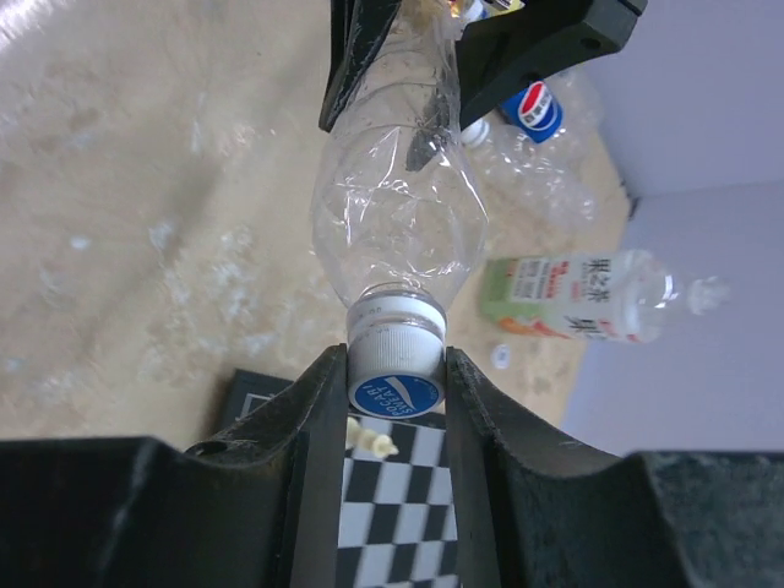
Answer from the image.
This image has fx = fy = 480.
Only counting the approach direction, the labelled bottle at 534,180 is forward of the fingertip plane by 0.367 meters.
The cap at 396,327 lies roughly 0.015 meters from the fingertips.
Relative to the end effector, the labelled bottle at 534,180 falls on the right.
